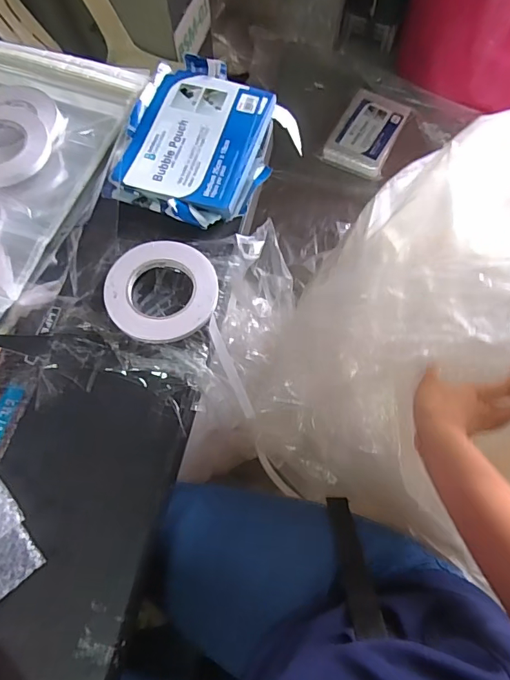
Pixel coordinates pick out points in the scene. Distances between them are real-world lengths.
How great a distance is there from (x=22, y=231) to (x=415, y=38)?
58.45 inches

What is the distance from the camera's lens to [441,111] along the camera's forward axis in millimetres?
1570

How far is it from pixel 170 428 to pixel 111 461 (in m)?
0.072

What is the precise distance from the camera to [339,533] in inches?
18.21

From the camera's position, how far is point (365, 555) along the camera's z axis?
0.436 meters

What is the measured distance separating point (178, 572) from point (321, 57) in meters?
1.803

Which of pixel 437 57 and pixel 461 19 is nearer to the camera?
pixel 461 19

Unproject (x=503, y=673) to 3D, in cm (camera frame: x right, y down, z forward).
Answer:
(15.2, 20.4, 28.0)

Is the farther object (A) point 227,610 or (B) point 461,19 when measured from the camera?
(B) point 461,19

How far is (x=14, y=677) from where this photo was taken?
1.353ft

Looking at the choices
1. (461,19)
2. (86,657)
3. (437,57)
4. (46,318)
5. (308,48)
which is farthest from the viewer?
(308,48)

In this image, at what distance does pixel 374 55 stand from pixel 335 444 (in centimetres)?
167.7

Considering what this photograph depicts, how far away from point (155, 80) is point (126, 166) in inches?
6.31

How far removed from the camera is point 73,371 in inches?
20.63

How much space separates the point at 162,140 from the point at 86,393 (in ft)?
1.134

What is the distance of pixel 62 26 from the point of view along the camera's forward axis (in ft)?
3.830

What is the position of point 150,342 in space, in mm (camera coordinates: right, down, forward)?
(-122, 3, 533)

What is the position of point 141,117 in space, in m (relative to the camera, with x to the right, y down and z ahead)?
(-0.154, -0.302, 0.620)

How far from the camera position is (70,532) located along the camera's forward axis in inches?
18.14

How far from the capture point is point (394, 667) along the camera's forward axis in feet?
0.977

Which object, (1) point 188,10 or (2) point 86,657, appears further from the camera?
(1) point 188,10

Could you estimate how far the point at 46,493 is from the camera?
474mm

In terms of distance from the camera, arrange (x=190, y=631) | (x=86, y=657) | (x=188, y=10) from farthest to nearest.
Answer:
(x=188, y=10), (x=190, y=631), (x=86, y=657)
